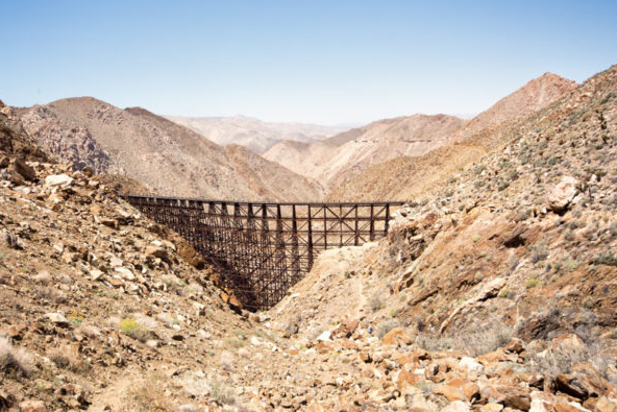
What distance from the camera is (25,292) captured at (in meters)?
6.65

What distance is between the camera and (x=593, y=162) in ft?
39.5

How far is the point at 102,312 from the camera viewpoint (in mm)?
7864

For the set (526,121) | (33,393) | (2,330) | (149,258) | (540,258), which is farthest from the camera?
(526,121)

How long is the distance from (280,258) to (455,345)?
57.6 feet

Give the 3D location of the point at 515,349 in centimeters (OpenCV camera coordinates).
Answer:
(411, 289, 824)

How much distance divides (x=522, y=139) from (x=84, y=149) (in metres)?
62.0

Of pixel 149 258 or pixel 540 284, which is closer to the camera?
pixel 540 284

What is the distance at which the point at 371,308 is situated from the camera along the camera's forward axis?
15.3m

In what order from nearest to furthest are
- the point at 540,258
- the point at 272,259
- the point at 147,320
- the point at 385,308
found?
the point at 147,320
the point at 540,258
the point at 385,308
the point at 272,259

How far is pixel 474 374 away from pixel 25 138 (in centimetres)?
2310

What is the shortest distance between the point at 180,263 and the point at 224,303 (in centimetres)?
226

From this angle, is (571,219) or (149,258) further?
(149,258)

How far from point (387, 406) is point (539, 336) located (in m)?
3.43

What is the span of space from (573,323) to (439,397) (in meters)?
2.93

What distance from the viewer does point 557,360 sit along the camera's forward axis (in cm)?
707

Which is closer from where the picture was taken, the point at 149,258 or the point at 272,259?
the point at 149,258

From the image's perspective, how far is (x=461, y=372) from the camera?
7.95 m

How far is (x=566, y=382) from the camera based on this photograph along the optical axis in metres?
6.17

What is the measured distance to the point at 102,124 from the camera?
71.2 m

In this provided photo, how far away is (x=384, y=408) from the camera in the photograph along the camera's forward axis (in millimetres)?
7608

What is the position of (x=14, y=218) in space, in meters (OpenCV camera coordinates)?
(-7.65, 0.33, 9.40)

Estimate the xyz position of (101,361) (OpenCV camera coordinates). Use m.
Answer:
(-3.37, 2.53, 6.02)
